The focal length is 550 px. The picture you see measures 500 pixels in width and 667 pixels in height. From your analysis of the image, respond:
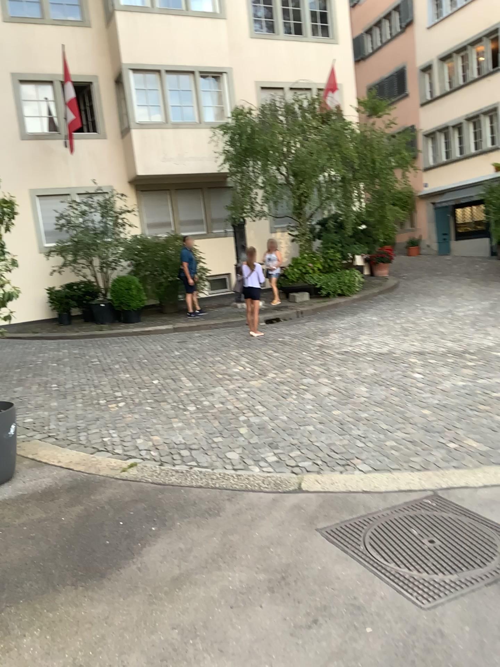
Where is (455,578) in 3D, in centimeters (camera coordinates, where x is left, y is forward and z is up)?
(-90, 245, -109)

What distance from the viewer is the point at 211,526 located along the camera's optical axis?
312cm

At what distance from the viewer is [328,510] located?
3.24 metres

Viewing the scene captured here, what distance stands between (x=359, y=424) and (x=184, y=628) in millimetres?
2830

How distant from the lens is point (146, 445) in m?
4.60

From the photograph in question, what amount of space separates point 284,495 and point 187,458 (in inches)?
41.0

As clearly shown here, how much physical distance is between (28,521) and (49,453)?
125 cm

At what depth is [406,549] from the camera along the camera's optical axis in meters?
2.72

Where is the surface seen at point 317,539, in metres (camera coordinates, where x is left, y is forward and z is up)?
(-0.35, 2.89, -1.08)

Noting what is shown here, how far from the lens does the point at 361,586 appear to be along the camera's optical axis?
243 centimetres

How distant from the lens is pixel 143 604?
240 cm

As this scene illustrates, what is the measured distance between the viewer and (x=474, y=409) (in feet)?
15.9

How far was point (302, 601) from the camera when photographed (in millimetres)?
2334

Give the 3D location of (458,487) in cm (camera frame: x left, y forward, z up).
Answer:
(-129, 346, -97)

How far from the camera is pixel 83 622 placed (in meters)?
2.31

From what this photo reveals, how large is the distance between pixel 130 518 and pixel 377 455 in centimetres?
184
